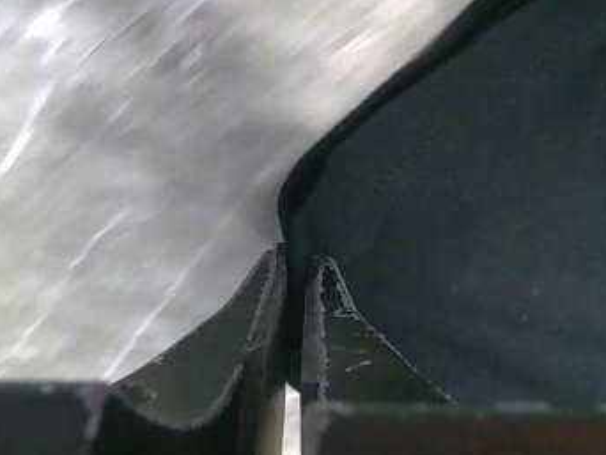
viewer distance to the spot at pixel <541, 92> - 161 mm.
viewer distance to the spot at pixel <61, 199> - 145 mm.
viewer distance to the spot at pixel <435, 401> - 81 mm.
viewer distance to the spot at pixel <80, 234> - 152 mm.
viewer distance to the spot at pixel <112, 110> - 137 mm.
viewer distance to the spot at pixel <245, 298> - 115 mm.
